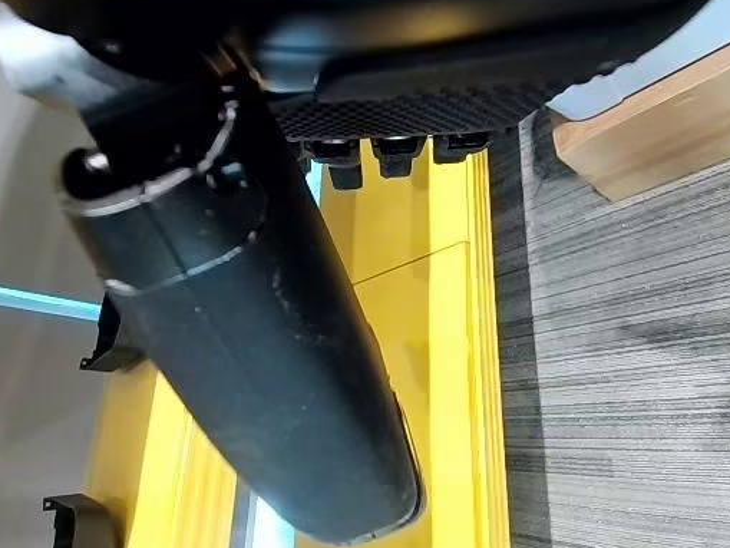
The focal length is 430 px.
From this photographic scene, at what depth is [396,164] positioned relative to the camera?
0.538ft

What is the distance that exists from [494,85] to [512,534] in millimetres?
838

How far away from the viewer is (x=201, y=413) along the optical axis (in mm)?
74

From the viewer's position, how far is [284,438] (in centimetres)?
7.5

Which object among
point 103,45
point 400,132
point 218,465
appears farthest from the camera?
point 218,465

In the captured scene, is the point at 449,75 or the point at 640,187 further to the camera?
the point at 640,187

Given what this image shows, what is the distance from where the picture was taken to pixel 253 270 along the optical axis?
6.0cm

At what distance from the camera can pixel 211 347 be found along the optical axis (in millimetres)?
64

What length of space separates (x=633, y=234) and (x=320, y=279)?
788 mm

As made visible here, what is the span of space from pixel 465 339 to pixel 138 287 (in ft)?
2.10

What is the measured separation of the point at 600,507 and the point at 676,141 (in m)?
0.53

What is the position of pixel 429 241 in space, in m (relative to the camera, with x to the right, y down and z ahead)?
(0.116, -0.058, 0.785)

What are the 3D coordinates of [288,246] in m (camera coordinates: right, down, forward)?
(-0.011, -0.004, 0.063)

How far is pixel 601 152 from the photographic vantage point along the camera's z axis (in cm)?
61.7

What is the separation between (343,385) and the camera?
0.244 feet

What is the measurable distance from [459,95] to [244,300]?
0.04 metres

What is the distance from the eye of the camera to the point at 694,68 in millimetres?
511

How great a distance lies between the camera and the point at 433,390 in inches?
26.86

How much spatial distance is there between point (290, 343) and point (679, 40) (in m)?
0.57

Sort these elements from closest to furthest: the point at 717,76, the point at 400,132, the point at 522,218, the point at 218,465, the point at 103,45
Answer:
the point at 103,45, the point at 400,132, the point at 218,465, the point at 717,76, the point at 522,218

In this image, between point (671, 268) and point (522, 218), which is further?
point (522, 218)

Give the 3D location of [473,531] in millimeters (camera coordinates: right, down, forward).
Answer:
(145, 342, 566)

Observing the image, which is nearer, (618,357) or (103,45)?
(103,45)
